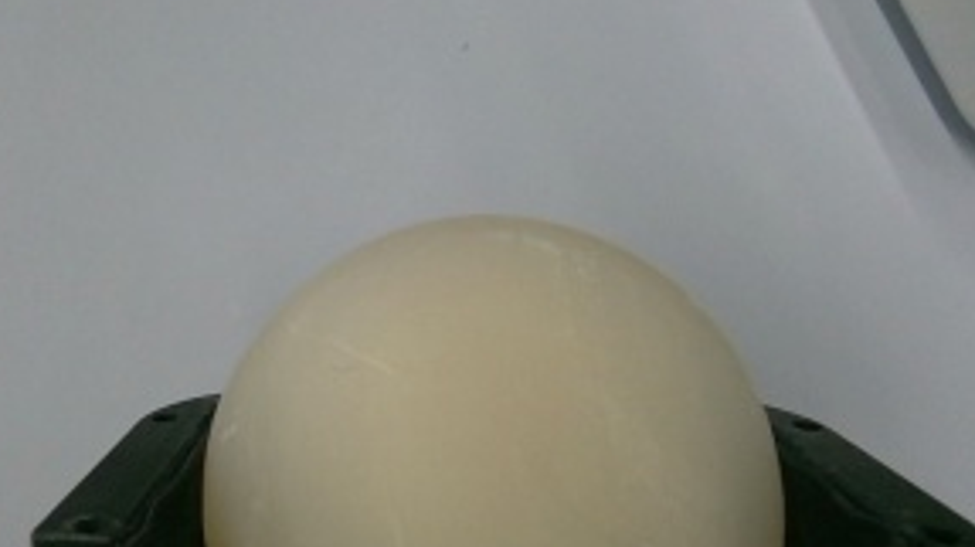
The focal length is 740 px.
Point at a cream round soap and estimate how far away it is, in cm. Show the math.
Location: (494, 480)
Edge pixels: (205, 506), (779, 506)
Size in pixels = 779 - 205 = 574 px
Physical size ~ 6.0 cm
Depth = focal length * physical size / size in pixels = 740 * 6.0 / 574 = 7.7 cm
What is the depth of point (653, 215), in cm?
16.6
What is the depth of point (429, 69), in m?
0.178
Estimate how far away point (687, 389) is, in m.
0.074
